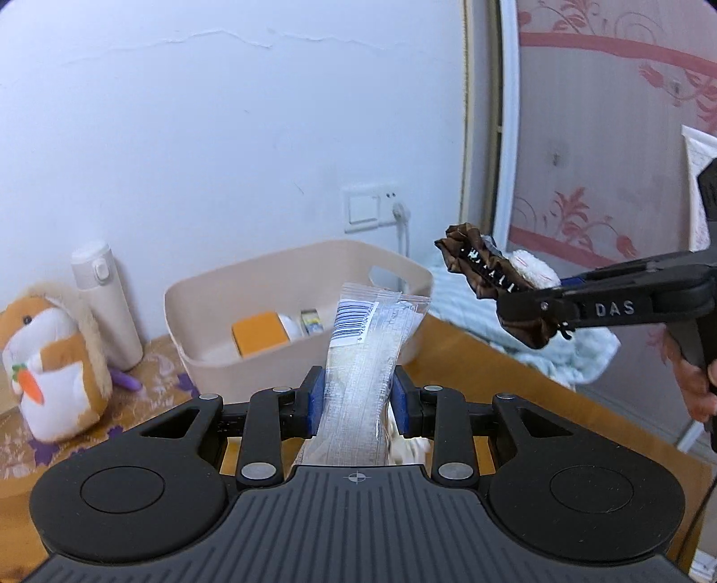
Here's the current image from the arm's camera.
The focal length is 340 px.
Quick one: is the beige bin seen at <290, 282> closer to the lens than the barcode, or farther?
A. farther B. closer
A. farther
If the fingers spread to 7 millimetres, is the barcode narrow enough for them?
A. No B. Yes
A. No
